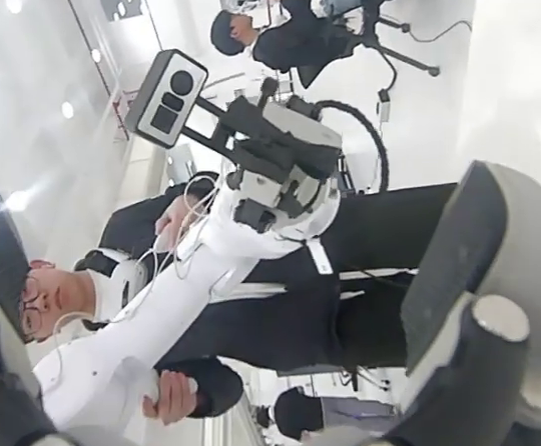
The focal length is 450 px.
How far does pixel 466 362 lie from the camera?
0.08 m

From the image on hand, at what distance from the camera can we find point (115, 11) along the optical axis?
6020 millimetres

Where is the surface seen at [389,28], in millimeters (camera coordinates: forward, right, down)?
(2888, 767, -1301)

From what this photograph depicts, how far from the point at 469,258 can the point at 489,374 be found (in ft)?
0.07

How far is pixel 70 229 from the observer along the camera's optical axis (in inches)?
213.78

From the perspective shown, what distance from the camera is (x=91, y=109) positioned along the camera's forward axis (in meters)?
5.90

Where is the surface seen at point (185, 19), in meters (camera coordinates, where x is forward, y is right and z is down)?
(6.079, -1.258, -3.005)

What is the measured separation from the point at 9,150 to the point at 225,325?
15.371 feet

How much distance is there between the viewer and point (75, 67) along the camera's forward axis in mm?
5559

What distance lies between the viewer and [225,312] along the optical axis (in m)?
0.91

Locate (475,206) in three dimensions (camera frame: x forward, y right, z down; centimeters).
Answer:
(9.4, 4.0, -0.4)

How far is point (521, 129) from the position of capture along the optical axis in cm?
44.4

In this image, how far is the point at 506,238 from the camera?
85 millimetres

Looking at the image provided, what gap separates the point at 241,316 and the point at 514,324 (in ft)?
2.81

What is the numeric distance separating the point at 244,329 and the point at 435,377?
863mm

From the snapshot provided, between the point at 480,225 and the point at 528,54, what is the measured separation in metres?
0.40

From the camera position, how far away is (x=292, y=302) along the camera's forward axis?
2.988 feet
